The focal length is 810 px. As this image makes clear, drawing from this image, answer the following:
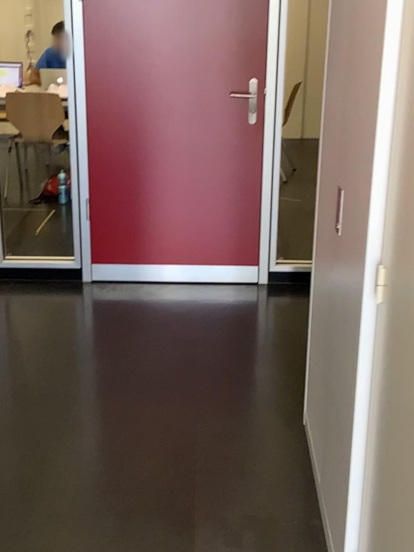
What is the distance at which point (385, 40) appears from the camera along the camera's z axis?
1.70m

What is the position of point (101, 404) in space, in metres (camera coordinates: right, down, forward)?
(-0.41, 0.50, 3.19)

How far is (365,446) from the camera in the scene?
78.5 inches

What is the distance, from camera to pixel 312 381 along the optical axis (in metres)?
2.62

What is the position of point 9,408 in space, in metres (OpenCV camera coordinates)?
(-0.76, 0.51, 3.14)

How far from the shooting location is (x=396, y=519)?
1.71 metres

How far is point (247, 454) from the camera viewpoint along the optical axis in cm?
289

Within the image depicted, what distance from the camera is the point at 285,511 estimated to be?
2573 millimetres

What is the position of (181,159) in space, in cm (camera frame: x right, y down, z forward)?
(-13, -62, 429)

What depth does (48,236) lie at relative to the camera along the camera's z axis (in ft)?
15.4

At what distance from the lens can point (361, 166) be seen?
2.28 metres

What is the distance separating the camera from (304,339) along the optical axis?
10.5 ft

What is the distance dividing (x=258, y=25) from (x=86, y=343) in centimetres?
180

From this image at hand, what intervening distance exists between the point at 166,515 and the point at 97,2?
2.59 meters
